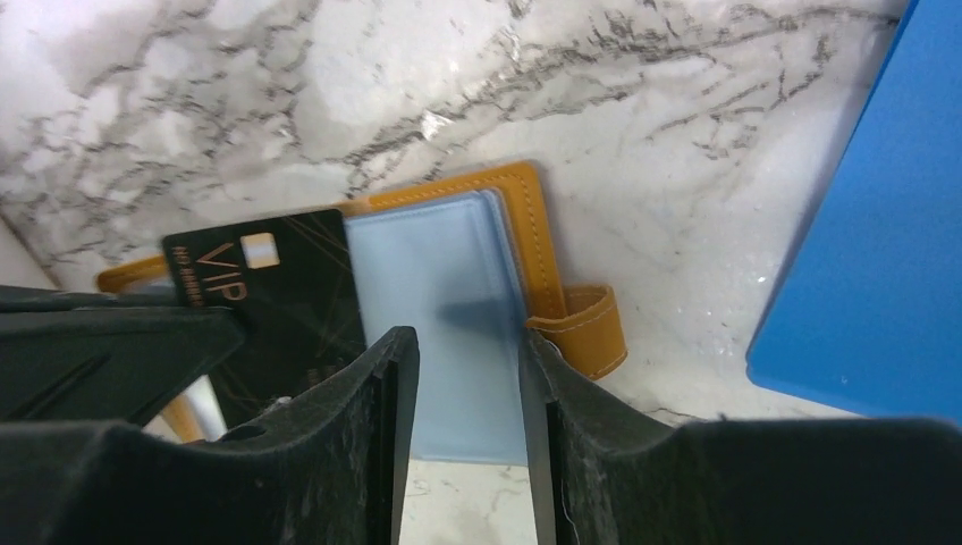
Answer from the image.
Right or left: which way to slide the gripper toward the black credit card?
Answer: Left.
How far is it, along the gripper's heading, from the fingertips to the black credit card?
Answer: 2.2 cm.
